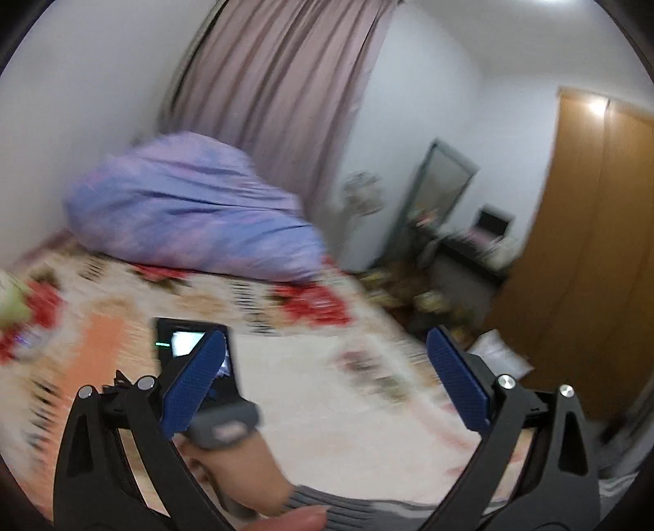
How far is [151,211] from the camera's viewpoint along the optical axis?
55.1 cm

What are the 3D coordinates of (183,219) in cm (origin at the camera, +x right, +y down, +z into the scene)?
(-40.7, -12.7, 63.0)

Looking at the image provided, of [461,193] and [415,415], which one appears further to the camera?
[461,193]

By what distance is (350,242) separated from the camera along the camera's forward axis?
1.976 meters

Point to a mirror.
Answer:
[442,184]

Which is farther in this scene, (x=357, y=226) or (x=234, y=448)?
(x=357, y=226)

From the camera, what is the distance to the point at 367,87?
153.0cm

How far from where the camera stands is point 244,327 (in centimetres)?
53.9

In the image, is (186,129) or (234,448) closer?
(234,448)

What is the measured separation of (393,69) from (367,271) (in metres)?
1.734

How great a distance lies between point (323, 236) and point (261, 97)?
3.731 feet

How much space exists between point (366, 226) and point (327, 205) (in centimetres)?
41.2

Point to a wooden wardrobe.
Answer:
[592, 244]

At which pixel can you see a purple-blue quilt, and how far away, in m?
(191, 208), 0.663 m

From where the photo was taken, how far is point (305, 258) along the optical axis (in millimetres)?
807

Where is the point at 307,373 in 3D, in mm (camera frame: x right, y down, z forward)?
(-36, 224, 481)

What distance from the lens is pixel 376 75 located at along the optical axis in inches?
58.98

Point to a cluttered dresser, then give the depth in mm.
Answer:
(469,249), 1480 mm

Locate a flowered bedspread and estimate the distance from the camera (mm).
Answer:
(310, 367), 496 mm

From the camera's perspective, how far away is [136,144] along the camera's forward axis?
3.087ft

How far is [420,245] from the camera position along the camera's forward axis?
2.230 metres

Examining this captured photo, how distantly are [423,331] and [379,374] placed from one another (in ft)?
4.627

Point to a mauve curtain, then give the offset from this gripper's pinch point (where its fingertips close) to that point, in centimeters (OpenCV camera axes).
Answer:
[282, 82], offset (-27.9, -121.3, 117.7)
